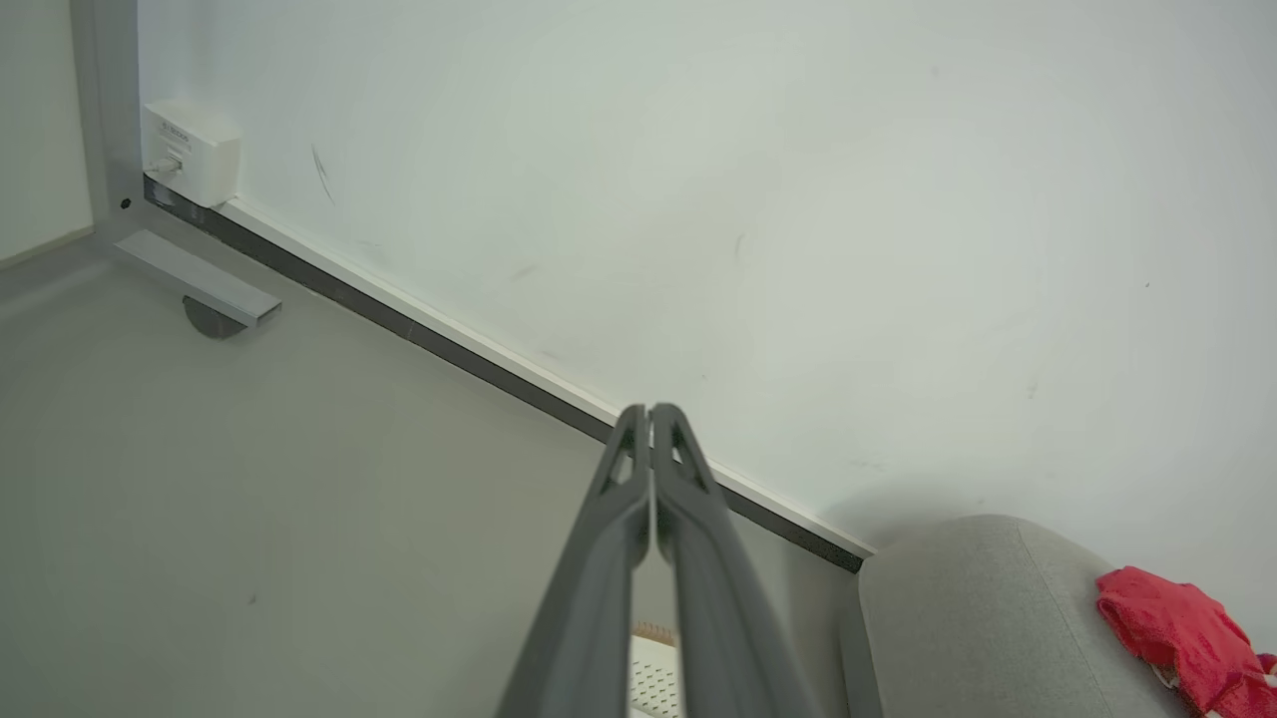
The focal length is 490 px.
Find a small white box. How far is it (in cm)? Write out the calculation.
Position in the image: (191, 153)
Endpoints: (188, 199), (193, 103)
Span in the image = √((193 - 188)² + (199 - 103)²) = 96 px
True span ≈ 11.1 cm
Depth = focal length × true span / span in the image = 490 × 11.1 / 96 = 56.7 cm
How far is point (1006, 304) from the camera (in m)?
0.559
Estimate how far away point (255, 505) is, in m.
0.470
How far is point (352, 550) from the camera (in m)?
0.488
